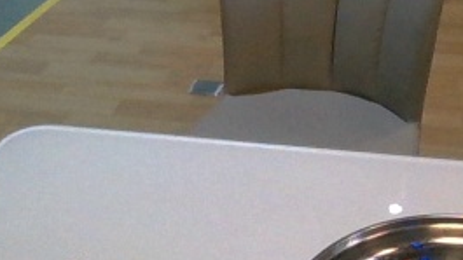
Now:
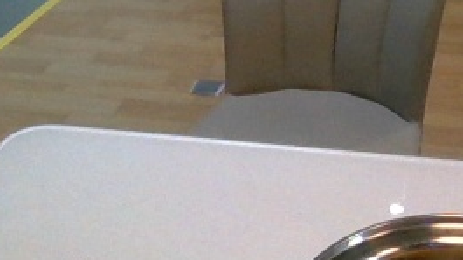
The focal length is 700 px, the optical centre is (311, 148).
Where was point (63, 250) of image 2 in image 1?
[62, 250]
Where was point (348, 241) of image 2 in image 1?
[346, 242]
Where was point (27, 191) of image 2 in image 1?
[24, 191]
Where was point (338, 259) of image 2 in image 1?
[336, 259]
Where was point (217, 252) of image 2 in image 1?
[215, 252]
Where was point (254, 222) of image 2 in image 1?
[252, 222]
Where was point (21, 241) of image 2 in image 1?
[19, 242]
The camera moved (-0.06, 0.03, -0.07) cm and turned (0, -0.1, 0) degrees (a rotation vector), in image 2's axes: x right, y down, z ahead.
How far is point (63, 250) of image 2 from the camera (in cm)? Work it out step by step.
Same point in image 1: (62, 250)
Lens distortion: small
With the camera's turn undone = (62, 250) rotated by (0, 0.1, 0) degrees = (63, 250)
Parallax in x = 63 - 63 = 0 px, too small to triangulate
Depth ≈ 65.9 cm
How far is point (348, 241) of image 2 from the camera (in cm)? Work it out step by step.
Same point in image 1: (346, 242)
Lens distortion: small
With the camera's turn undone = (346, 242) rotated by (0, 0.1, 0) degrees = (347, 242)
Parallax in x = 347 - 348 = -1 px, too small to triangulate
Depth ≈ 43.8 cm
